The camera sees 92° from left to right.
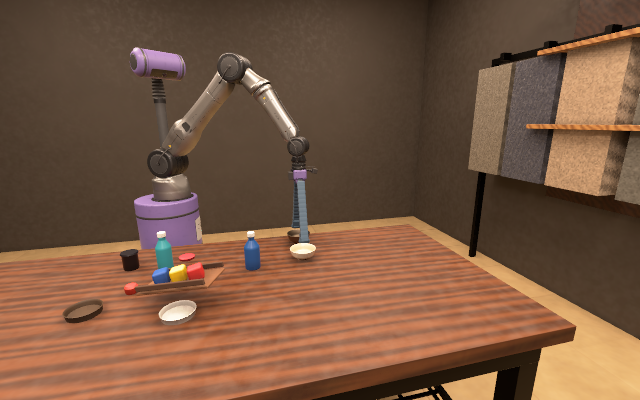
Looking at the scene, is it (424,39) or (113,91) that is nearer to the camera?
(113,91)

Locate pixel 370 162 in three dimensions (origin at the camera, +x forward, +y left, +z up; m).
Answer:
(4.320, -0.708, 0.525)

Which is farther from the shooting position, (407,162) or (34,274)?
(407,162)

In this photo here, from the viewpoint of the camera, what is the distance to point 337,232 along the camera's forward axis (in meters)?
1.610

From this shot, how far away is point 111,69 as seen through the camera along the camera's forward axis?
3.331m

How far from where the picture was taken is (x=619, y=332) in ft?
6.913

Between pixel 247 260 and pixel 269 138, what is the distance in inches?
115.00

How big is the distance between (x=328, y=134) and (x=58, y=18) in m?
3.078

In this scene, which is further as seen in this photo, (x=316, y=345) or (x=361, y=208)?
(x=361, y=208)

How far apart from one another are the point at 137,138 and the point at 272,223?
1.891m

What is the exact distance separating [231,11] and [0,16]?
86.50 inches

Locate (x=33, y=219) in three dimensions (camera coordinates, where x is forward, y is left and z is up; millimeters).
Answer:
(3489, 3241, -221)

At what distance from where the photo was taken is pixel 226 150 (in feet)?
12.520

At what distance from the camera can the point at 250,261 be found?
118.9cm

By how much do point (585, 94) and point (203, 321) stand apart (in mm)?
2485

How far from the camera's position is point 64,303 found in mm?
995

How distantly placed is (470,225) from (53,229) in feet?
15.716

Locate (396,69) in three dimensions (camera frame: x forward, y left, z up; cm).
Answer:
(409.4, -101.6, 173.2)

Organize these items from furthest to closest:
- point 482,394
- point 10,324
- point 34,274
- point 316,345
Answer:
point 482,394, point 34,274, point 10,324, point 316,345

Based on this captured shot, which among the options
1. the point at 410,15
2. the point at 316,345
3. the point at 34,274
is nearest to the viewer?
the point at 316,345

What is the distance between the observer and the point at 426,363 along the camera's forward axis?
761 millimetres

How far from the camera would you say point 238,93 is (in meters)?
3.694

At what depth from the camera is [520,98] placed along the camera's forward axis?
7.848 feet
